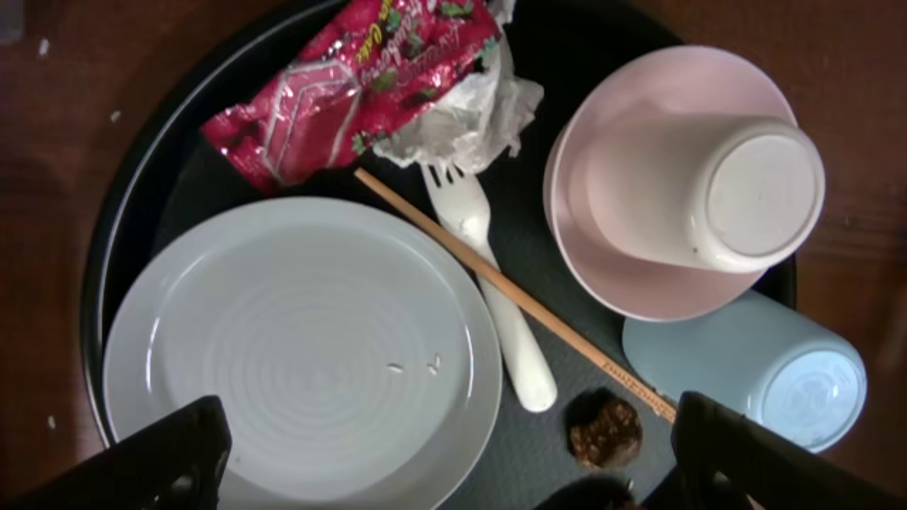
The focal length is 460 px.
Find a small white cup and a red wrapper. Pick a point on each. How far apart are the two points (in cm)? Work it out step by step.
Small white cup: pixel (737, 191), depth: about 16.1 cm
Red wrapper: pixel (356, 85), depth: about 20.3 cm
Offset across the image: about 15.3 cm
Depth offset = 20.3 - 16.1 = 4.2 cm
Straight-line distance = sqrt(offset across the image^2 + depth offset^2) = sqrt(15.3^2 + 4.2^2) = 15.9 cm
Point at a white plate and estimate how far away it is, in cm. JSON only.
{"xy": [305, 370], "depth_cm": 24.1}
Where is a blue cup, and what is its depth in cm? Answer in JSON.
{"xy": [765, 374], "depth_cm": 18.4}
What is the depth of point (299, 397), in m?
0.24
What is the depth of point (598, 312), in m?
0.26
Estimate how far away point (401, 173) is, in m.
0.23
